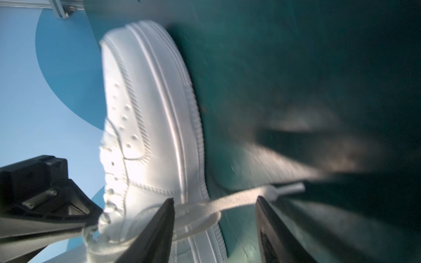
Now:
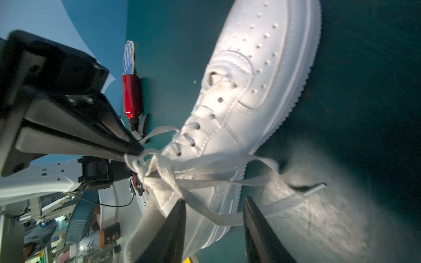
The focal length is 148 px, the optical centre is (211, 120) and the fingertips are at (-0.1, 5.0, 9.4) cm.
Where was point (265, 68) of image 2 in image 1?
[125, 122]
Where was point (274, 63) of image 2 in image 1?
[130, 115]
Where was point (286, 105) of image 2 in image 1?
[181, 133]
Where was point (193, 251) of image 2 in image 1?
out of view
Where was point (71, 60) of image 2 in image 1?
[19, 173]
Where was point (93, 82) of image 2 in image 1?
[53, 176]
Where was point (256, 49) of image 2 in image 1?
[113, 111]
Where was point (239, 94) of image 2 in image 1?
[120, 153]
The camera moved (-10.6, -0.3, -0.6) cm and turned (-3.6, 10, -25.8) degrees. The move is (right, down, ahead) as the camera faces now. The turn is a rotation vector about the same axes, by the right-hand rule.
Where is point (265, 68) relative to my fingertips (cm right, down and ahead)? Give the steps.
In image 1: (125, 122)
Lens distortion: small
Without the rotation = (125, 122) rotated by (3.6, -10, 25.8) degrees = (97, 64)
Disparity in x = 97 - 265 = -168 px
Pixels from centre = 97 - 211 = -114 px
Depth = (focal length × move right - pixels from centre × move ahead) / disparity = (148 × (-10.6) - (-114) × (-0.6)) / (-168) = (-1568.8 - 68.4) / (-168) = -1637.2 / (-168) = 9.7 cm
Right of the camera ≈ 3.5 cm
Down from the camera ≈ -3.2 cm
From the fingertips = (right, down, depth) - fingertips = (3.5, -3.2, 9.7) - (-0.1, 5.0, 9.4) = (3.6, -8.2, 0.3) cm
Is that point where the fingertips would close? no
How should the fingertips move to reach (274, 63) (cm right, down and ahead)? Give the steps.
In image 1: (130, 115)
Lens distortion: small
Without the rotation = (130, 115) rotated by (3.6, -10, 25.8) degrees = (106, 59)
Disparity in x = 106 - 274 = -168 px
Pixels from centre = 106 - 211 = -105 px
Depth = (focal length × move right - pixels from centre × move ahead) / disparity = (148 × (-10.6) - (-105) × (-0.6)) / (-168) = (-1568.8 - 63) / (-168) = -1631.8 / (-168) = 9.7 cm
Right of the camera ≈ 4.1 cm
Down from the camera ≈ -3.5 cm
From the fingertips = (right, down, depth) - fingertips = (4.1, -3.5, 9.7) - (-0.1, 5.0, 9.4) = (4.2, -8.5, 0.3) cm
Is that point where the fingertips would close? no
